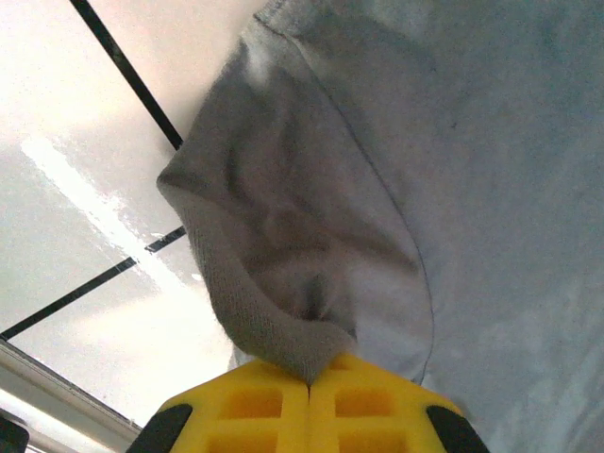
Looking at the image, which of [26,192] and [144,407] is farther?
[144,407]

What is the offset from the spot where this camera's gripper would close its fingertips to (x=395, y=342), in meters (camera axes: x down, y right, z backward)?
(0.025, 0.048, -0.100)

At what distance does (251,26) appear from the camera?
0.385 ft

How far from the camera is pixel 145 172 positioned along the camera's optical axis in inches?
5.09

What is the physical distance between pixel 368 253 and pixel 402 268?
0.88 inches

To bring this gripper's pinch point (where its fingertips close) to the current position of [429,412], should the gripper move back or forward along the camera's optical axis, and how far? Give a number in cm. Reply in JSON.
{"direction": "back", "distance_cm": 3.1}

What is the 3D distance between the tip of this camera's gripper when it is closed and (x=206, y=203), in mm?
60

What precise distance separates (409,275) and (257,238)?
80mm

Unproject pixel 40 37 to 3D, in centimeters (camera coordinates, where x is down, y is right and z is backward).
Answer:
(-5.3, -7.3, -10.3)

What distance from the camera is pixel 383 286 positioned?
6.74 inches

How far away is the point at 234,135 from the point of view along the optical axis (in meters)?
0.128

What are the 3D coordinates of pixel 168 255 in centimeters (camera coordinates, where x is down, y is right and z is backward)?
(1.0, -5.2, -14.7)

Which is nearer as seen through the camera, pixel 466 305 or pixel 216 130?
pixel 216 130

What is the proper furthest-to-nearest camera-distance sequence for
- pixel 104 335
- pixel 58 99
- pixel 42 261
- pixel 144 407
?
pixel 144 407
pixel 104 335
pixel 42 261
pixel 58 99

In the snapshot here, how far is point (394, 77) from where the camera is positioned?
13.7 centimetres

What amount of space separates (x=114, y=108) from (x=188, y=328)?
97 millimetres

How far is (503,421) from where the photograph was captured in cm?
28.8

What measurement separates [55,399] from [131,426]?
0.131ft

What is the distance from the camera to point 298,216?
0.146 m

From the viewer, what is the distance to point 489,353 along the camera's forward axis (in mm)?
238

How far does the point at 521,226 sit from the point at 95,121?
0.197 m

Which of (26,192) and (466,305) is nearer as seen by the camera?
(26,192)

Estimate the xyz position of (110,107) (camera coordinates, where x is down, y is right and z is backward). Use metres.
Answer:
(-0.038, -0.060, -0.117)

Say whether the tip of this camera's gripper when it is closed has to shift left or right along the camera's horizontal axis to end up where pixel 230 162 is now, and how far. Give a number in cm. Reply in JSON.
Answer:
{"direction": "left", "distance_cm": 2.5}

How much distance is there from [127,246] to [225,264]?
6.8 cm

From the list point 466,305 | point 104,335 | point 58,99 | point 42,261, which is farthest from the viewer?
point 466,305

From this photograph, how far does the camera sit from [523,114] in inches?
6.43
